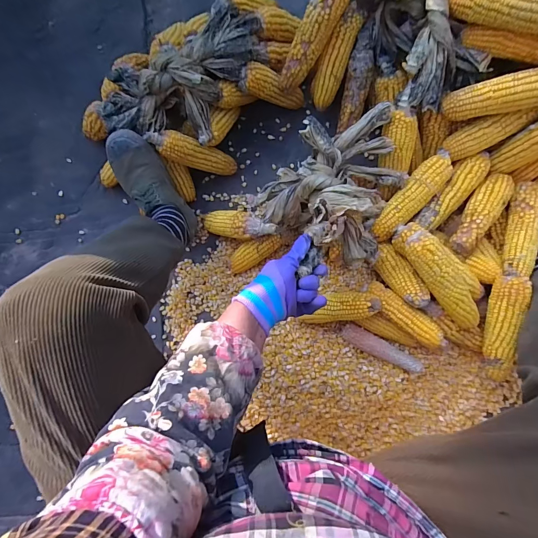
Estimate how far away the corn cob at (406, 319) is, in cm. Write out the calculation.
Opposite edges: (369, 285), (444, 346)
True span ≈ 17.5 cm
Span in the image = √((444 - 369)² + (346 - 285)²) = 97 px
Focal length ≈ 340 px
Distance from the camera = focal length · true span / span in the image = 340 · 17.5 / 97 = 61.3 cm
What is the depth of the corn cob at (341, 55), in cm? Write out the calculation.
Opposite edges: (355, 2), (316, 109)
True span ≈ 22.4 cm
Span in the image = √((355 - 316)² + (109 - 2)²) = 114 px
Distance from the camera = focal length · true span / span in the image = 340 · 22.4 / 114 = 66.8 cm
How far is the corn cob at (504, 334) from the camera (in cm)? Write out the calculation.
Opposite edges: (520, 276), (492, 379)
True span ≈ 18.9 cm
Span in the image = √((520 - 492)² + (379 - 276)²) = 107 px
Distance from the camera = focal length · true span / span in the image = 340 · 18.9 / 107 = 60.1 cm
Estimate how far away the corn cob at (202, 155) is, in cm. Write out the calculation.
Opposite edges: (161, 140), (235, 172)
True span ≈ 17.2 cm
Span in the image = √((235 - 161)² + (172 - 140)²) = 81 px
Distance from the camera = focal length · true span / span in the image = 340 · 17.2 / 81 = 72.2 cm
